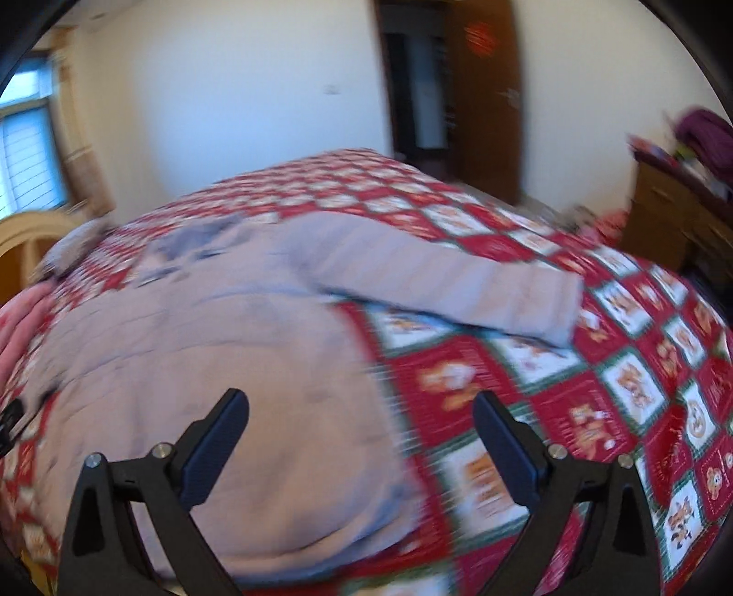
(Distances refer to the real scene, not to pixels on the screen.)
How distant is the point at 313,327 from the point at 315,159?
1198mm

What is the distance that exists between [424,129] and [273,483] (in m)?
4.528

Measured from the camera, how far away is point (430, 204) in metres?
0.561

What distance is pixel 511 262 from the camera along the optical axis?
0.363 m

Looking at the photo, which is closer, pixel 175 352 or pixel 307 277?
pixel 175 352

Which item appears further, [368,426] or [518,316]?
[518,316]

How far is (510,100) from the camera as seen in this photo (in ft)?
4.810

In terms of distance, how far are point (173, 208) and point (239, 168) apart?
1.101m

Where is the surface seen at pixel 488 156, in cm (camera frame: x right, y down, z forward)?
(116.6, -141.7, 204.6)

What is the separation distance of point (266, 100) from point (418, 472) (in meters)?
2.461

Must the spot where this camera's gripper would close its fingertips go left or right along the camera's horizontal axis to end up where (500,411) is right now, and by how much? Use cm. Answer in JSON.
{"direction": "right", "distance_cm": 5.2}

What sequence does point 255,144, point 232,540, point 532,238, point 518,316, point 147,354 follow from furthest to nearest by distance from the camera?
1. point 255,144
2. point 532,238
3. point 147,354
4. point 518,316
5. point 232,540

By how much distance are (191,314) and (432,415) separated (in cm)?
27.1

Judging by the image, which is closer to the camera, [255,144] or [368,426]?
[368,426]

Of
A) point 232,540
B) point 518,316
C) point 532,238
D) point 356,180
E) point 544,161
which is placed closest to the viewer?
point 232,540

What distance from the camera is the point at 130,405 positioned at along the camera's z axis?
23.1 centimetres

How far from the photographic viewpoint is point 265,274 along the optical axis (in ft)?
1.055

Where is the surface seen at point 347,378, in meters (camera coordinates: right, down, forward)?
(-0.009, 0.055, 0.232)

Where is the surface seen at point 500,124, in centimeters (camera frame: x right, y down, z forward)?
(116.6, -155.8, 170.9)

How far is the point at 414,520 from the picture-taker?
158 mm

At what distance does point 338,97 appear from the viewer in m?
1.814

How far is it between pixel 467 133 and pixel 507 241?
250.8 centimetres

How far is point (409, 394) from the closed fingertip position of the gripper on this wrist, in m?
0.123

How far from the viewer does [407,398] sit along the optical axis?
0.771ft

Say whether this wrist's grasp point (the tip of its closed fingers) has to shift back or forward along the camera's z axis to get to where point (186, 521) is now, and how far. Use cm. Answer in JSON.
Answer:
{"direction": "back", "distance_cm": 8.8}

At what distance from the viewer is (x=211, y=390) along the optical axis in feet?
0.665

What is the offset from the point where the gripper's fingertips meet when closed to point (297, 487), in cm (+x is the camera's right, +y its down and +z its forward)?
(-4.2, 8.1, 3.2)
